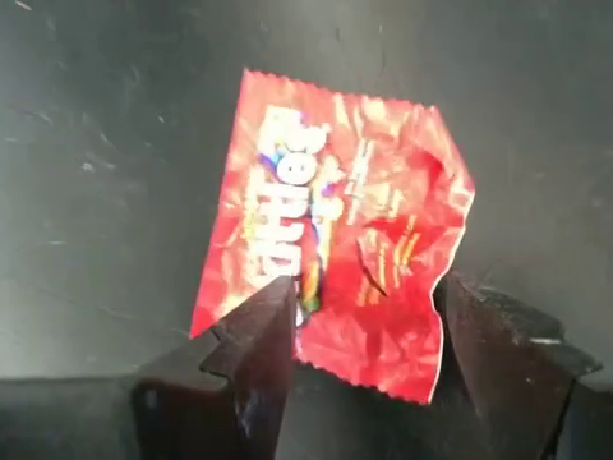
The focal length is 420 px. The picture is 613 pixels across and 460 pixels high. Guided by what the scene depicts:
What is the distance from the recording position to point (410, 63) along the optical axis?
12.6 centimetres

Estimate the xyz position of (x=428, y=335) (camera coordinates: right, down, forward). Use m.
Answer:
(0.034, 0.029, 0.112)

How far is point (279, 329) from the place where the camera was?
83mm

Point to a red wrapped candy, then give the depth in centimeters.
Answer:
(339,230), 11.7 centimeters

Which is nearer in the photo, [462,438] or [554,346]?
[554,346]

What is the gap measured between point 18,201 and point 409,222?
0.122 meters

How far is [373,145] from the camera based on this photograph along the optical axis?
11.8cm

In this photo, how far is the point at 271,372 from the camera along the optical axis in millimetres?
79

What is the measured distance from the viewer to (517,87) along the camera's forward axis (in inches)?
4.85

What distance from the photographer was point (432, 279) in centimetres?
11.2

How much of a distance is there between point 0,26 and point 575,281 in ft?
0.652

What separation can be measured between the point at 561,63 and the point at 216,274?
0.402 ft

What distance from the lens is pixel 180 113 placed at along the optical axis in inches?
5.21

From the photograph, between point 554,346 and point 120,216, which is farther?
point 120,216

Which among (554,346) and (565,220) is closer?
(554,346)

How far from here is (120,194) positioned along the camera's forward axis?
133 mm

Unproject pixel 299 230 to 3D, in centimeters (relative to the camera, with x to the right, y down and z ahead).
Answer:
(-0.2, 0.0, 11.9)
